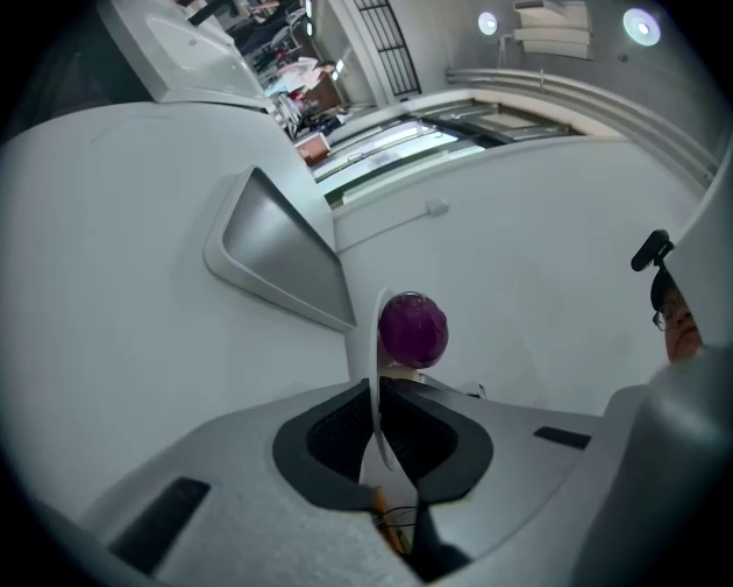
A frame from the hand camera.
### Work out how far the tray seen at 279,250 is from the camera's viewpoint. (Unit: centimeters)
32.6

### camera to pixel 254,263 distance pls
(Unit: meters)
0.250

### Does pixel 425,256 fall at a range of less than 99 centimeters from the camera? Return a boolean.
true

